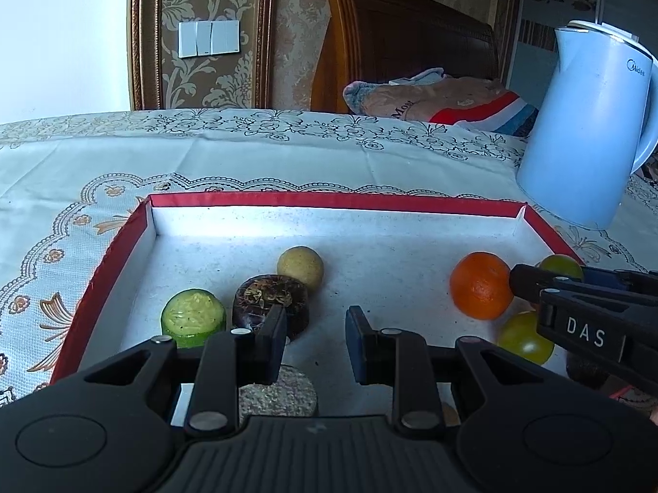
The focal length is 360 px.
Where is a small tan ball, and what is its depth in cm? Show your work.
Pixel: (301, 267)
Endpoints: (281, 253), (322, 277)
Span in the image = sqrt((322 - 281)**2 + (277 - 253)**2) = 48 px
True span ~ 2.8 cm
Depth = focal length * true span / span in the image = 360 * 2.8 / 48 = 21.0 cm
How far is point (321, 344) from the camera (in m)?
0.19
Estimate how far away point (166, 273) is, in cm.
22.1
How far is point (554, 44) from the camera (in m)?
2.56
